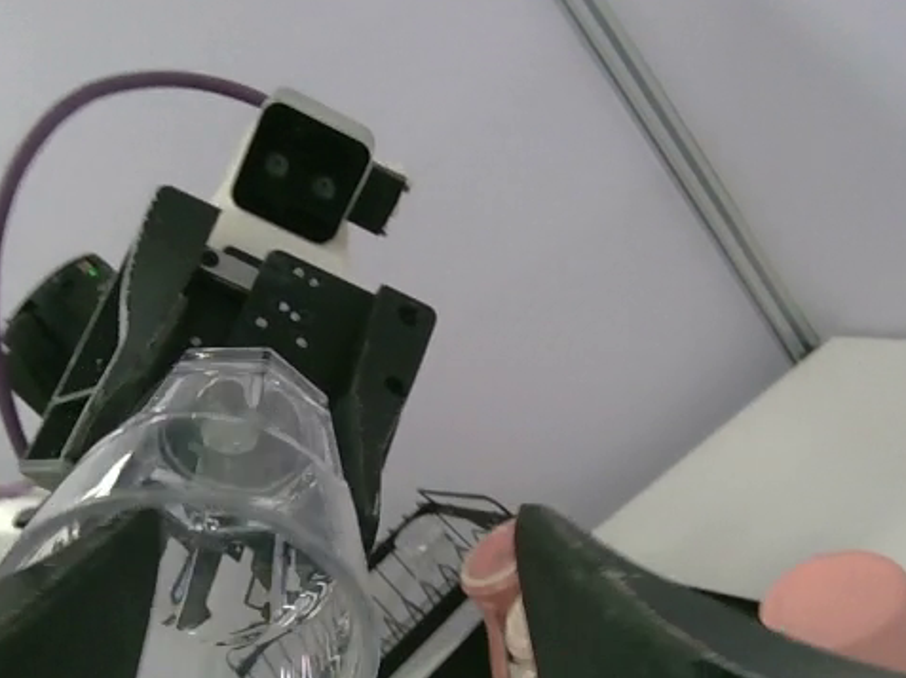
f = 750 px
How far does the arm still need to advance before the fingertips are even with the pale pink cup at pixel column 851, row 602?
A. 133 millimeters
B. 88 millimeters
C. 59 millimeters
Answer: C. 59 millimeters
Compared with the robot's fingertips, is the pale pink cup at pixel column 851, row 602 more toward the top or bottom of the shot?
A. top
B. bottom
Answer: B. bottom
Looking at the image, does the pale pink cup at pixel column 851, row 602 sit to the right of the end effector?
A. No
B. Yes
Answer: B. Yes
